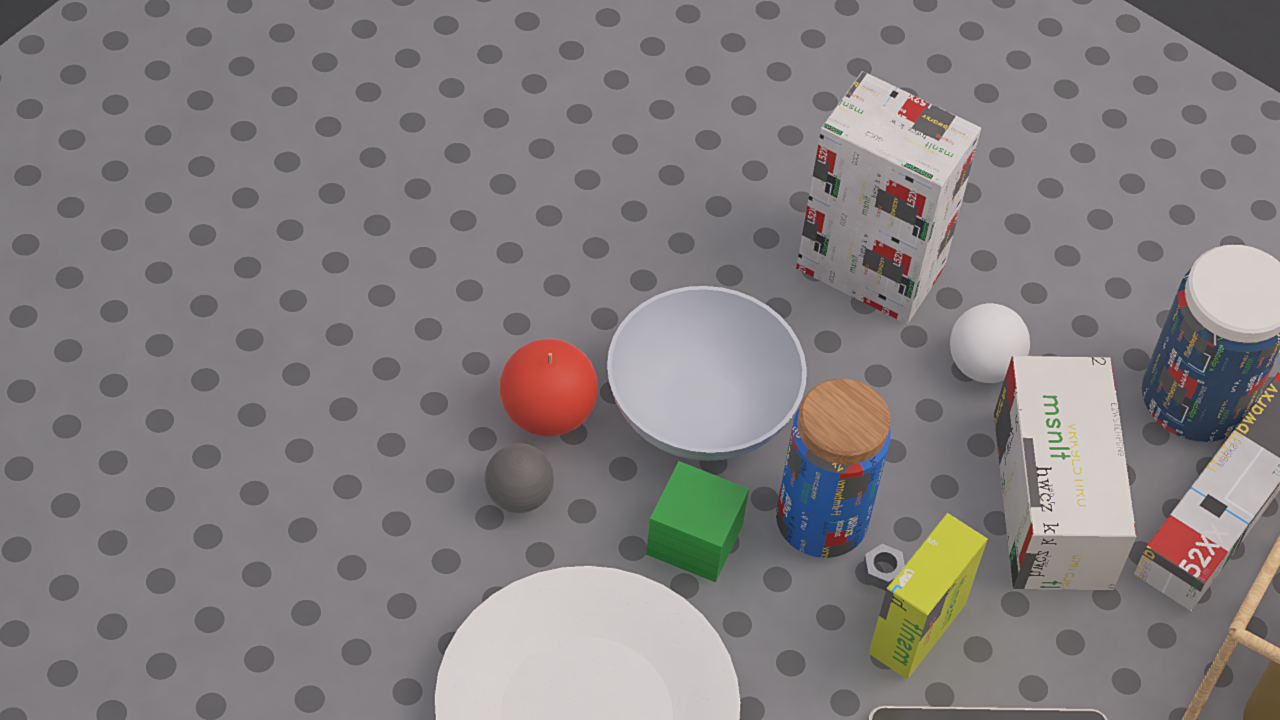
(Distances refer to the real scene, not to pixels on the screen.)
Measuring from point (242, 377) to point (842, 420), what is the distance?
44.2 cm

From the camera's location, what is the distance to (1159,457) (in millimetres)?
1802

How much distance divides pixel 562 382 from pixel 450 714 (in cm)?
24.6

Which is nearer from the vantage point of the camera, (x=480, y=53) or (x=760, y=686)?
(x=760, y=686)

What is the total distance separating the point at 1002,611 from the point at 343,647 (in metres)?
0.446

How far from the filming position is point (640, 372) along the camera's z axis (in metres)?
1.802

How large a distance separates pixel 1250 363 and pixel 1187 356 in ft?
0.140

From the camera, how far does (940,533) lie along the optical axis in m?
1.650

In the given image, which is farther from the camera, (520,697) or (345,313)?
(345,313)

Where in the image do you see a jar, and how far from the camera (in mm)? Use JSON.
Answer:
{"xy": [833, 467], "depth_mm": 1642}

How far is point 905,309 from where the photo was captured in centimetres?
184.1

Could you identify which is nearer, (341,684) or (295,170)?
(341,684)

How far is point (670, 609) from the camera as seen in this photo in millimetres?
1690

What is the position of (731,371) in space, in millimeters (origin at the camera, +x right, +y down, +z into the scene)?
(66, 8, 1817)

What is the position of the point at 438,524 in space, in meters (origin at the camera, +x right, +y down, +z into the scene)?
(-0.138, 0.113, 1.740)

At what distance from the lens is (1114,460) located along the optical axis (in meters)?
1.709

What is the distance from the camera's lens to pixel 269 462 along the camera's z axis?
1760 millimetres

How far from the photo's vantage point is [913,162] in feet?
5.663
